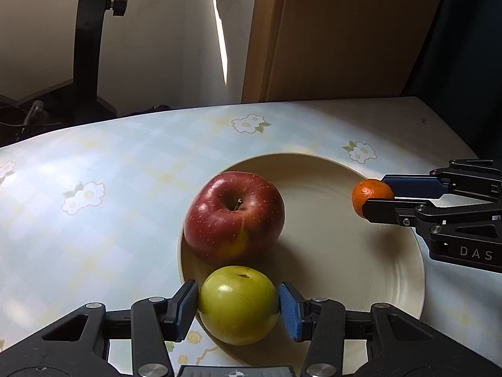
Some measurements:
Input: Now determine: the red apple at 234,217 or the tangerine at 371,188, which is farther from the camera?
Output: the tangerine
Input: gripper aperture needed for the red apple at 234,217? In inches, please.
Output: roughly 2.6 inches
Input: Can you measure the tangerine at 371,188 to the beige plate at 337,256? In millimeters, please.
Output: roughly 62 millimeters
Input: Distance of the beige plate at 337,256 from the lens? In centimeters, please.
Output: roughly 22.6 centimeters
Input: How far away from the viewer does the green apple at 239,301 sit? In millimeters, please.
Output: roughly 133 millimeters
